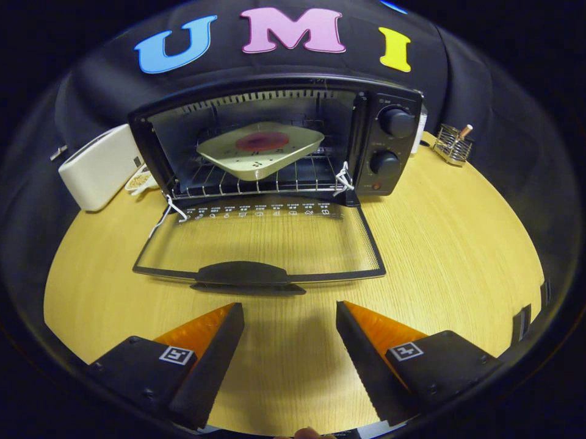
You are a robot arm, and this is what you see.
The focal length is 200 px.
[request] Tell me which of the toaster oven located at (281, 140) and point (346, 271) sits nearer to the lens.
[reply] Point (346, 271)
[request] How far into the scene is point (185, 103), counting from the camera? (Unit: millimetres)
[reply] 143 mm
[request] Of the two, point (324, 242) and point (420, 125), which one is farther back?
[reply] Point (420, 125)
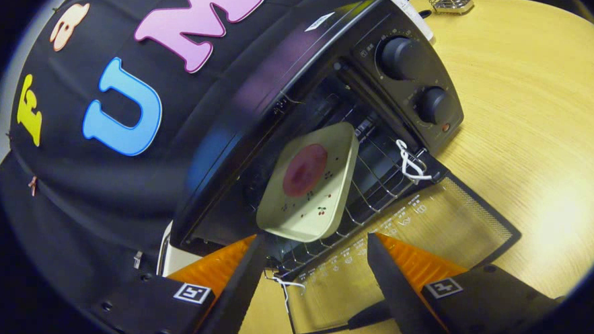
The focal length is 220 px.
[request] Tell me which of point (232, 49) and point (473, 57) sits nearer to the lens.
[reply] Point (473, 57)
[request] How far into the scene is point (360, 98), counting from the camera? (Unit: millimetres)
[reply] 148 mm
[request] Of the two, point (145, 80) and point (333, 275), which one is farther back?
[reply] Point (145, 80)
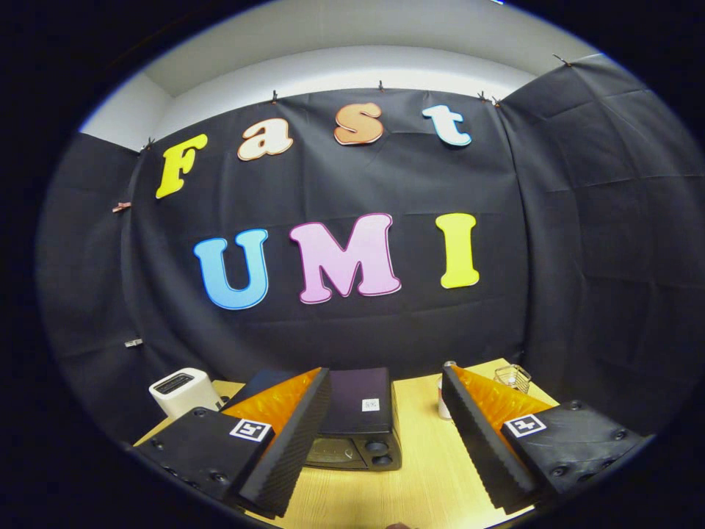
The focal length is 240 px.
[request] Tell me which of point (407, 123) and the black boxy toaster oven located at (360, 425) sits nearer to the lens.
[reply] The black boxy toaster oven located at (360, 425)
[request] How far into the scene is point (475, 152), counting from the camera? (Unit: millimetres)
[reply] 849 mm
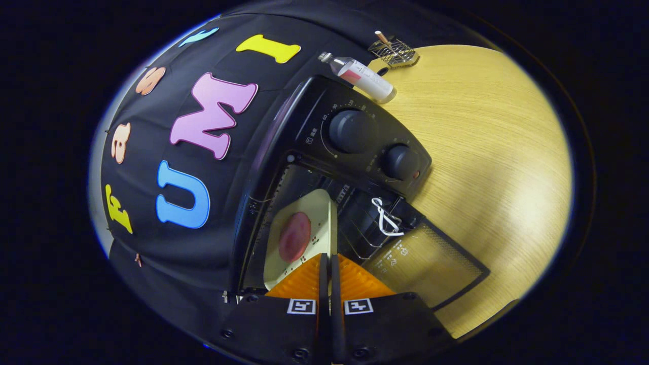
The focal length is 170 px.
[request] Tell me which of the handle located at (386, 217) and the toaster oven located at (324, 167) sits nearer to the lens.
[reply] The toaster oven
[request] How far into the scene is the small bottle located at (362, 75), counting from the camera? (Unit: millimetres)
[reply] 254 mm
